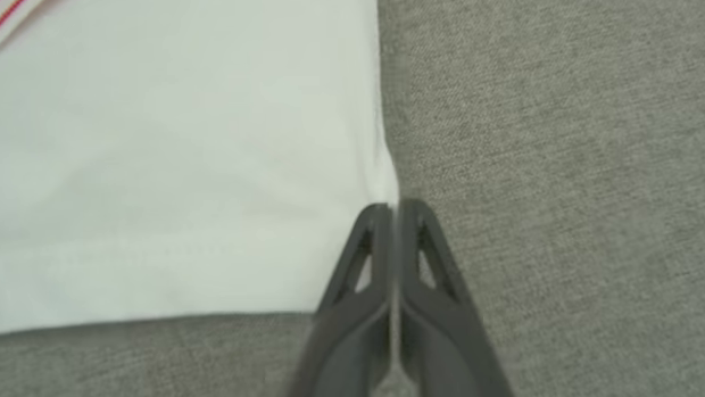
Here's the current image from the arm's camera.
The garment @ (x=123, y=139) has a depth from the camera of 141 mm.
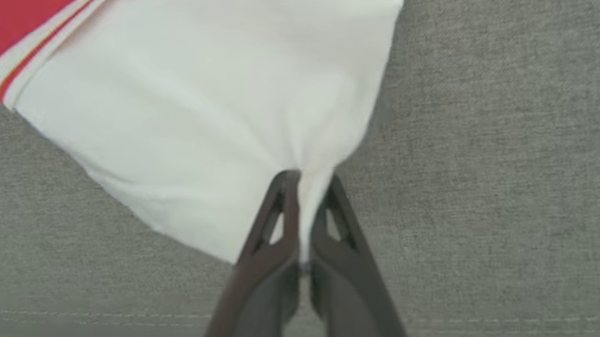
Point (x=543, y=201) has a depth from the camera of 145 mm.
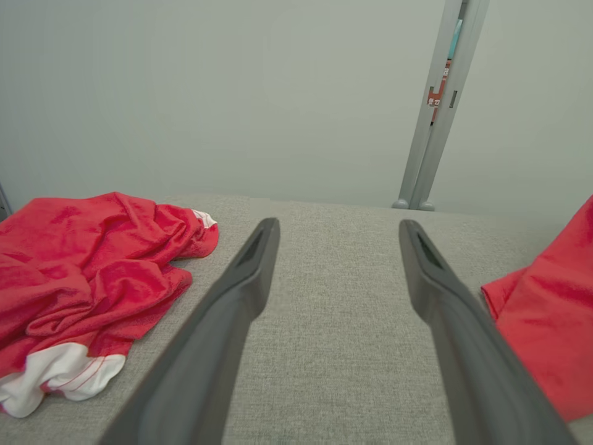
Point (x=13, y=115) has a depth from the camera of 669 mm.
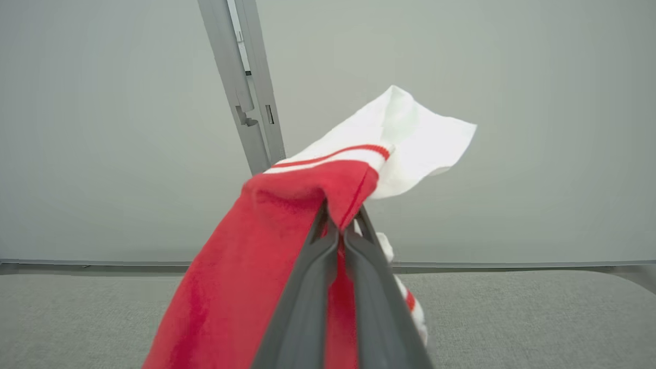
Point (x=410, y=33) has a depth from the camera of 379 mm.
